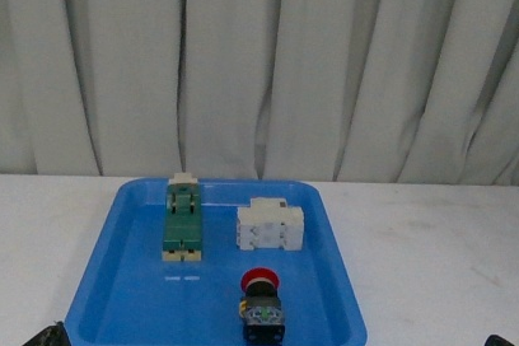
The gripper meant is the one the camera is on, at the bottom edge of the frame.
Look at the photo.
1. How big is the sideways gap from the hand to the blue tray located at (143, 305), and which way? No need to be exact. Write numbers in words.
Nine centimetres left.
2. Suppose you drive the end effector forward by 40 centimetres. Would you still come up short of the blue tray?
Nope.
